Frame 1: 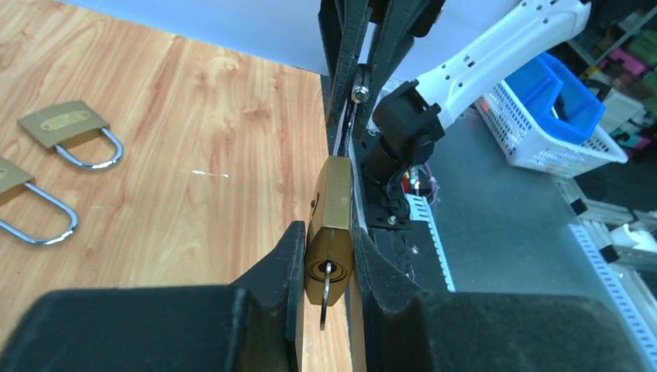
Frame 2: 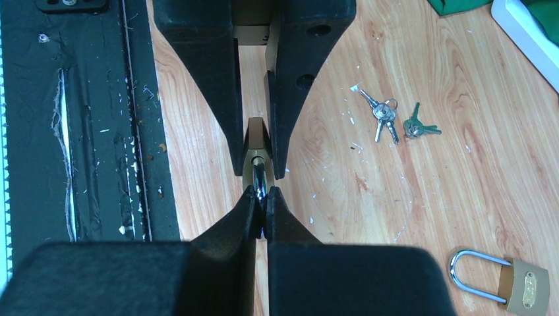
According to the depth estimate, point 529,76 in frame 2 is 380 mm from the camera.
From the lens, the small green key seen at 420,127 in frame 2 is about 338 mm away.
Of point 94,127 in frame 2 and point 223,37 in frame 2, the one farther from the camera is point 94,127 in frame 2.
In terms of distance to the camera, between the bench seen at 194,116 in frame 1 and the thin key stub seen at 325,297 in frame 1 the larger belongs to the bench.
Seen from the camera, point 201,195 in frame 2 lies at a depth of 296 mm.
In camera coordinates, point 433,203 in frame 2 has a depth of 329 mm.
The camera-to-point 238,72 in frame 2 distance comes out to 115 mm.
